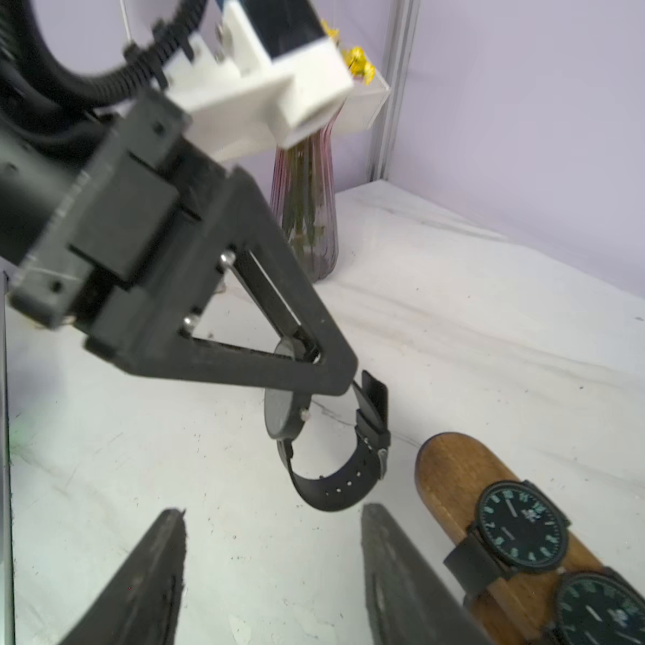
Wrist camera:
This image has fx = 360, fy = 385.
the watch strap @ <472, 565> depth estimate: 19.3 cm
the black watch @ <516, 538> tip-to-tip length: 5.8 cm
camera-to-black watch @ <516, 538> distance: 18.7 cm
